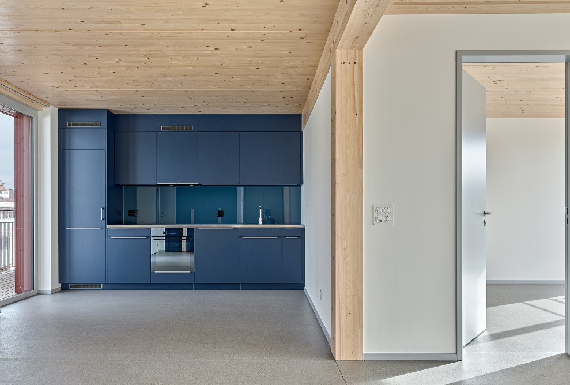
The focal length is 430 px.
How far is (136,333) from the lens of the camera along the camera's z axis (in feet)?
12.4

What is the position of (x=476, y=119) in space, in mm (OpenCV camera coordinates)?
(1630, -619, 3648)

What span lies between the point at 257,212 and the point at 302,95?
210 centimetres

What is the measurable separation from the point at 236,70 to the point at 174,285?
10.5 feet

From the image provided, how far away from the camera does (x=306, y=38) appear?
345 centimetres

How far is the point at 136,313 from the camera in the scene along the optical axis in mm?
4508

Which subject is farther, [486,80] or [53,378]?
[486,80]

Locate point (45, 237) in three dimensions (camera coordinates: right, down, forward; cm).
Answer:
(-313, 58, 561)

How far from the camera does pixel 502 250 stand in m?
6.24

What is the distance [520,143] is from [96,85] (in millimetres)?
5767

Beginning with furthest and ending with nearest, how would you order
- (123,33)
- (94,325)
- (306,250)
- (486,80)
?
(306,250) → (486,80) → (94,325) → (123,33)

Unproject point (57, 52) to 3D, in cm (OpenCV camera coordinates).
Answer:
(-198, -122, 374)

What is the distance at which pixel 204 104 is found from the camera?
18.5 feet

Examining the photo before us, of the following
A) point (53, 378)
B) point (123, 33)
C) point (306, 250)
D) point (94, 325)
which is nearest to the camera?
point (53, 378)

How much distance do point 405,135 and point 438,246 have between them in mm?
834

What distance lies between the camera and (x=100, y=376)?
2826mm

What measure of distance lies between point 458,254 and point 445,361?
2.51 feet

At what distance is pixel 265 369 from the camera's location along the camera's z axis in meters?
2.94

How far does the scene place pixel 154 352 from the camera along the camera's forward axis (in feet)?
10.8

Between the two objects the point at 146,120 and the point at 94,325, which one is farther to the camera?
the point at 146,120

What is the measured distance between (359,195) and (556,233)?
4680 mm

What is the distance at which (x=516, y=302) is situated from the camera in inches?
196
